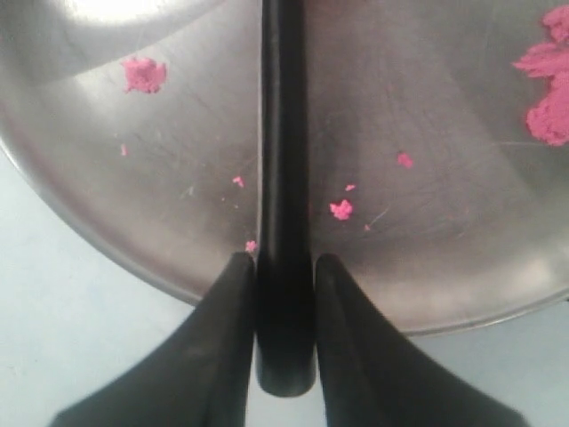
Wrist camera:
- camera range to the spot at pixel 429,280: 5.1 inches
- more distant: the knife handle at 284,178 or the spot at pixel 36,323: The spot at pixel 36,323
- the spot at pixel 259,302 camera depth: 3.6 inches
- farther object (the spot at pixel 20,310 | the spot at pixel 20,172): The spot at pixel 20,310
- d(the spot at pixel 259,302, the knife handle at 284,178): 1.6 inches
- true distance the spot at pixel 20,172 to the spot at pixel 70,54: 1.5 inches
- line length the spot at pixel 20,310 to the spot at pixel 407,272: 5.4 inches
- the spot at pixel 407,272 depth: 5.2 inches
